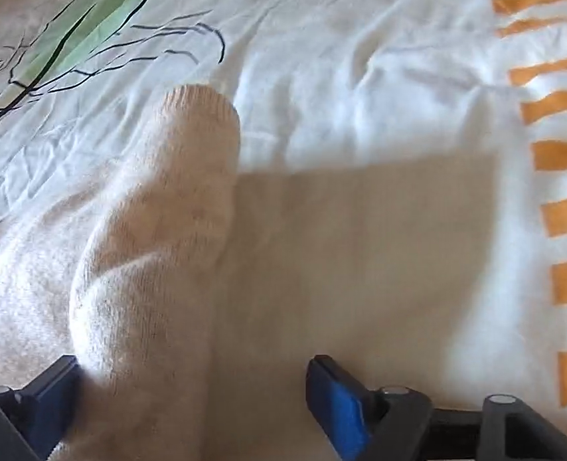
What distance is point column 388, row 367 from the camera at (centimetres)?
14 centimetres
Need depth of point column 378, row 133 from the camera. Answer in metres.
0.20 metres
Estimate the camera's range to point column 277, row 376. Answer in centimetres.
15 centimetres
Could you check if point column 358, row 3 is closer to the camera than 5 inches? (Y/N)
N
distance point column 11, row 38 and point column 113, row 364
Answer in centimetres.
63 centimetres
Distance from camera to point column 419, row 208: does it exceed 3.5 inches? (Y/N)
Y
